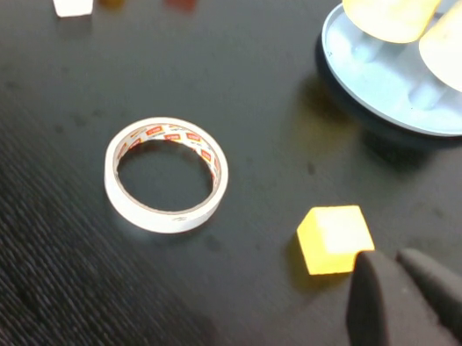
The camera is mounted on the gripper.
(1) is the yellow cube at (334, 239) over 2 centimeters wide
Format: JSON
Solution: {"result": true}
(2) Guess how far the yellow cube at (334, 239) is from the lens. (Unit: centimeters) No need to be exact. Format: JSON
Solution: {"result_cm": 34}
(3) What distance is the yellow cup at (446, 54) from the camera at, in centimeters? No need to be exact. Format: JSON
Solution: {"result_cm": 41}
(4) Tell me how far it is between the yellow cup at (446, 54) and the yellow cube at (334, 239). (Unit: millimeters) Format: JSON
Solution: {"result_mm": 177}
